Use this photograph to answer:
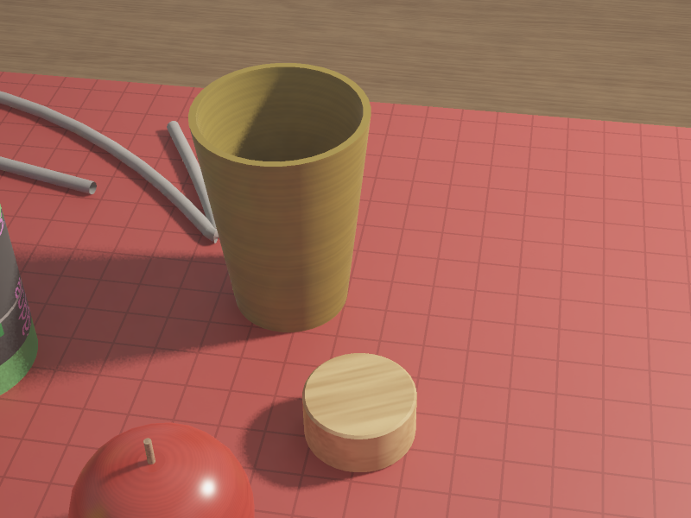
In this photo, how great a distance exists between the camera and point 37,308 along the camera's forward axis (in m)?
0.505

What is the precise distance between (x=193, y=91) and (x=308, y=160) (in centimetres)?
23.0

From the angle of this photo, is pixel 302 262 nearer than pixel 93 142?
Yes

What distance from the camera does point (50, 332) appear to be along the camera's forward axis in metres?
0.493

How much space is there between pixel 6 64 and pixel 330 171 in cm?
194.9

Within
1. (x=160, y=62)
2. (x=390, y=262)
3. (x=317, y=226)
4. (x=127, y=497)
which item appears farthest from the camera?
(x=160, y=62)

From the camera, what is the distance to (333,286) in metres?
0.481

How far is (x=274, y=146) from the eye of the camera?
0.491 m

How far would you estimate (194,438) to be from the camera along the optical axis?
0.380m

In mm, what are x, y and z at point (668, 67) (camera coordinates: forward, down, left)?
(2183, -366, -616)

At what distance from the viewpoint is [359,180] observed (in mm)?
454

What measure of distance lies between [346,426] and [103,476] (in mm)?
97

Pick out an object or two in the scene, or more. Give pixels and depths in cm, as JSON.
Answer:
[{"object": "cup", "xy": [288, 202], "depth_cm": 43.3}]

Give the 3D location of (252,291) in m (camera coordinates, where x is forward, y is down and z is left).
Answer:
(0.477, 0.014, 0.039)

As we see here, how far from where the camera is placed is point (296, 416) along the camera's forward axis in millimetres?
456

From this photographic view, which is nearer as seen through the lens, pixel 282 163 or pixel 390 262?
pixel 282 163

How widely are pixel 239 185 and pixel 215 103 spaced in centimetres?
5.0

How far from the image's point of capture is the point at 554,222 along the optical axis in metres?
0.543
